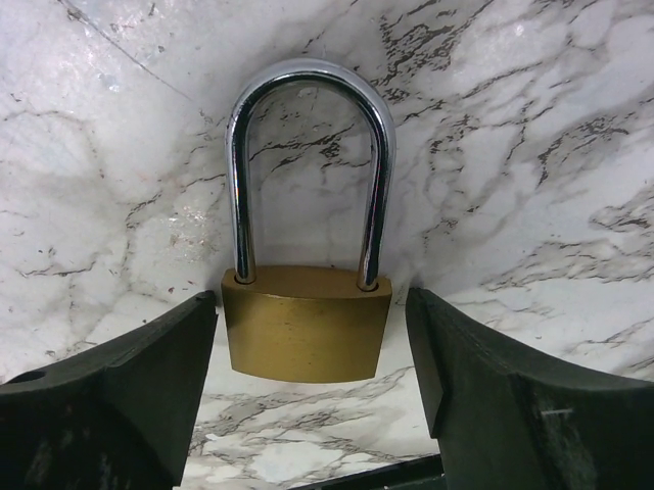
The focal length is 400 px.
1. Which of the silver shackle or the brass padlock leaves more empty space between itself and the top of the image?
The brass padlock.
2. In image coordinates where y increases downward, which object has the bigger y value: the brass padlock or the silver shackle?
The brass padlock.
